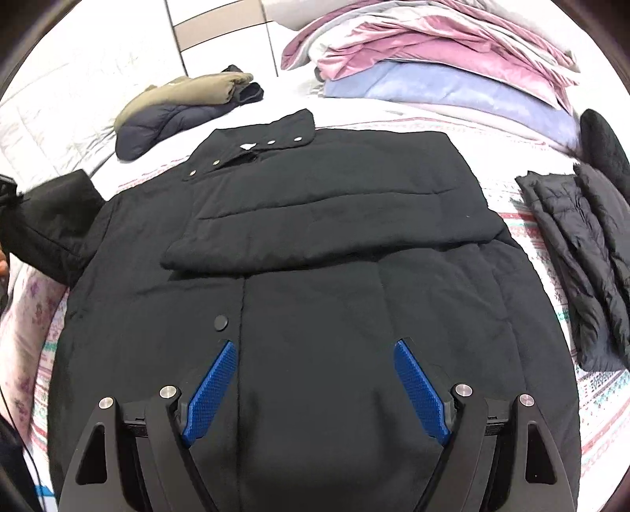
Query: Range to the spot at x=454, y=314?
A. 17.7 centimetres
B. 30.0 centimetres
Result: A
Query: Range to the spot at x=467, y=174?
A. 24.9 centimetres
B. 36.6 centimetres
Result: A
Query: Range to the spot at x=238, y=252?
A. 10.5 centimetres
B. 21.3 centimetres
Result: B
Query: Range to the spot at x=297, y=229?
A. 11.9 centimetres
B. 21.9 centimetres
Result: B
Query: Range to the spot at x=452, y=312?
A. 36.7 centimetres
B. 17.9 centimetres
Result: B
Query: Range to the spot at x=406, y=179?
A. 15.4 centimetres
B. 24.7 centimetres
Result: B
